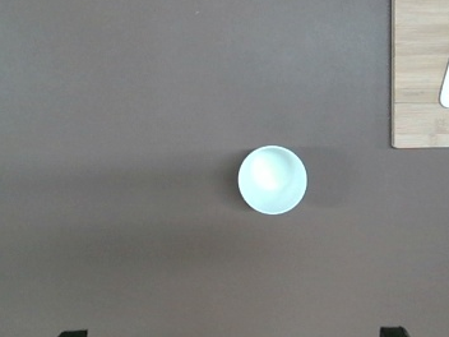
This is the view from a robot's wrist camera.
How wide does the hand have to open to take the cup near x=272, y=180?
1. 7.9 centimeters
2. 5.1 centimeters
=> 1. 7.9 centimeters
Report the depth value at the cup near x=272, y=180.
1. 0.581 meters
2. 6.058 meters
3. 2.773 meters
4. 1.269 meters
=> 1. 0.581 meters
